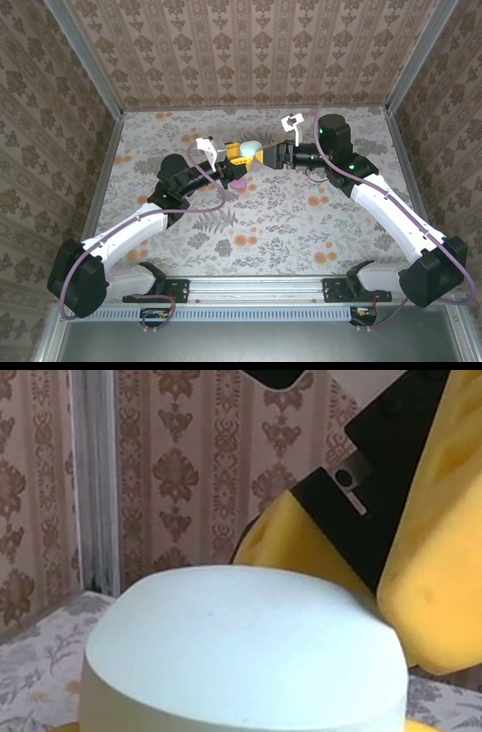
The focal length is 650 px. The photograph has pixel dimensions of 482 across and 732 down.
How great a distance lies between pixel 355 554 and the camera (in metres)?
0.175

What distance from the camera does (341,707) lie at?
75 millimetres

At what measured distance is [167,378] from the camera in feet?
2.591

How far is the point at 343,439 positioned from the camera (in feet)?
2.363

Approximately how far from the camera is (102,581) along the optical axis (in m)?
0.914

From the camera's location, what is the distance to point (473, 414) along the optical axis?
0.336 ft

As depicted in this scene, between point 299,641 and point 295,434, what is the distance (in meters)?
0.676

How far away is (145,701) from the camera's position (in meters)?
0.073

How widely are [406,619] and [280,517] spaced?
7.9 cm

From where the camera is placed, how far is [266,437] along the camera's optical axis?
2.494 feet

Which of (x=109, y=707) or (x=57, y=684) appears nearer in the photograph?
(x=109, y=707)

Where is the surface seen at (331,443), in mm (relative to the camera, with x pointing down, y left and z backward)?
(-120, -101, -729)

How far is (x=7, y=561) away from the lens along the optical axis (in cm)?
77.4

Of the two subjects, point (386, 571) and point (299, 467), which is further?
point (299, 467)

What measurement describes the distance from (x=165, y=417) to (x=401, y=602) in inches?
29.42

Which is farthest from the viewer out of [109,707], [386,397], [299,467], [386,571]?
[299,467]

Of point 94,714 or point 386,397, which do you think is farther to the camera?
point 386,397

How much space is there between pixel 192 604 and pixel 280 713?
0.025 metres

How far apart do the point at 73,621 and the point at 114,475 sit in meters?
0.204

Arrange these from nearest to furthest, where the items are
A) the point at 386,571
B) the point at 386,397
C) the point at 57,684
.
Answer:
1. the point at 386,571
2. the point at 386,397
3. the point at 57,684

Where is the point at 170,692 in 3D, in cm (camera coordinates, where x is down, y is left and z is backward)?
(1.6, 0.8, -7.4)

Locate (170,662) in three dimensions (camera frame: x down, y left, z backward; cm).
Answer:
(1.3, 0.9, -7.9)

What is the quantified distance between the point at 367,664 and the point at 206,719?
23 mm
